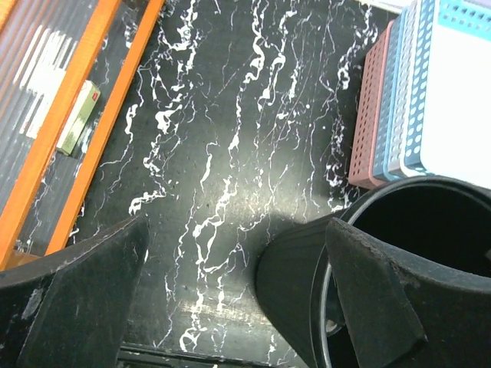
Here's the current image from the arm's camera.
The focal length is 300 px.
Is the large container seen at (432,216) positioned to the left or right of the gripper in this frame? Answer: right
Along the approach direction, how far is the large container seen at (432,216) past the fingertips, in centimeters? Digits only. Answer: 10.2
